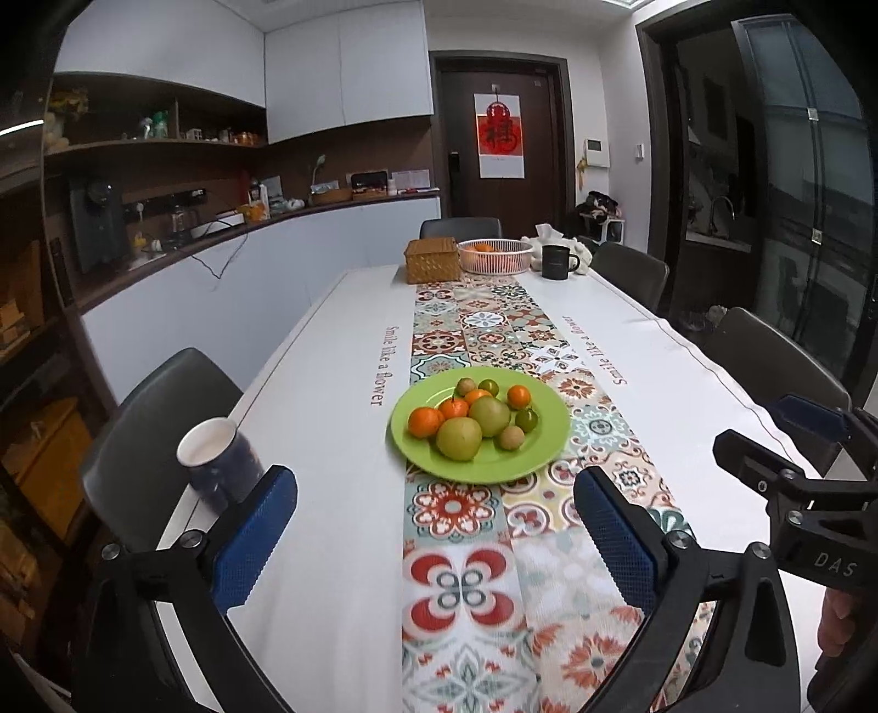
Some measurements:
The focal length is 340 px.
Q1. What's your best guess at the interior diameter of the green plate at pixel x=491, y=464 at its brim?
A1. 19.9 cm.

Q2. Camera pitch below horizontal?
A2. 29°.

